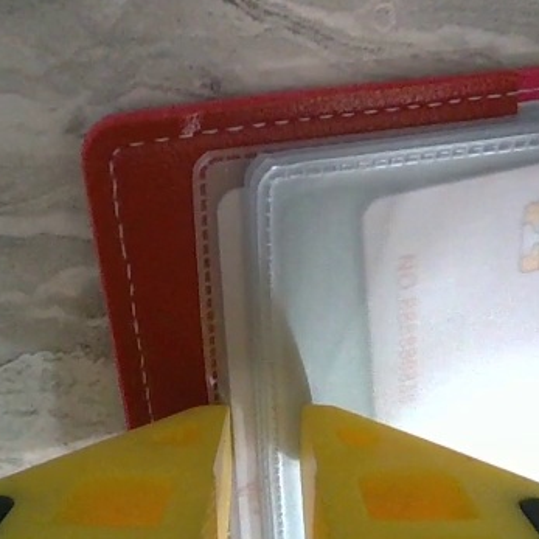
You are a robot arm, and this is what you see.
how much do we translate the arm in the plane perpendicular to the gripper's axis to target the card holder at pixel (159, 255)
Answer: left: 0.014 m / up: 0.032 m
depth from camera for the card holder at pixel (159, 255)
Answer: 0.080 m
